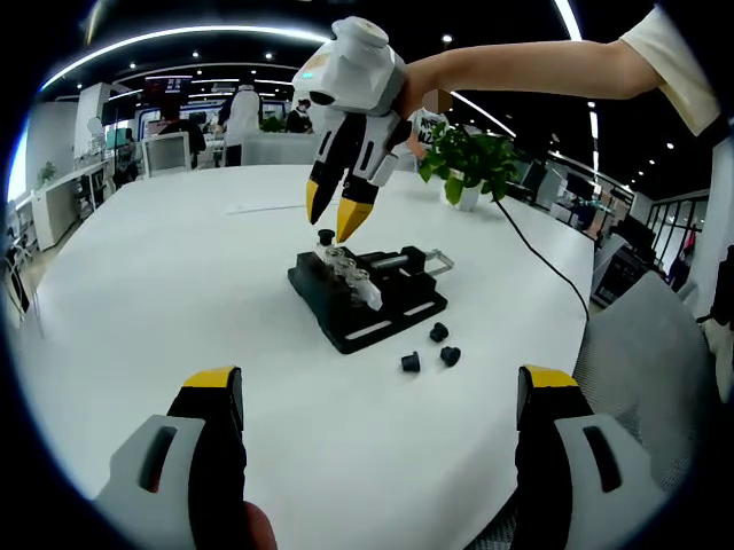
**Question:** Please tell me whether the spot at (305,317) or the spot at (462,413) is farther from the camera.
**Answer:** The spot at (305,317)

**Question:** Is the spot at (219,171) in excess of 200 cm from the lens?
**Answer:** Nope

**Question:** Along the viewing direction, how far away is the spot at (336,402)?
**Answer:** Roughly 16.0 cm

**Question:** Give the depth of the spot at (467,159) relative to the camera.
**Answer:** Roughly 68.0 cm

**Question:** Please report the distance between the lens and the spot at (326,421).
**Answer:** Roughly 14.5 cm

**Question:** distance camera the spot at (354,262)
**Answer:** Roughly 24.3 cm

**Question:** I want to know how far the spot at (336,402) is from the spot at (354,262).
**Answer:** Roughly 13.5 cm

